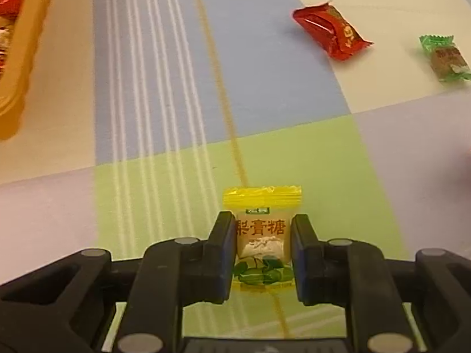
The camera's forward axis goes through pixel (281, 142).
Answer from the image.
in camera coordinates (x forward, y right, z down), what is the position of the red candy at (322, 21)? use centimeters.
(26.8, 3.6, -6.3)
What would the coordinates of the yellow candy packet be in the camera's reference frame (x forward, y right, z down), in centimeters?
(15.7, 0.0, 3.4)
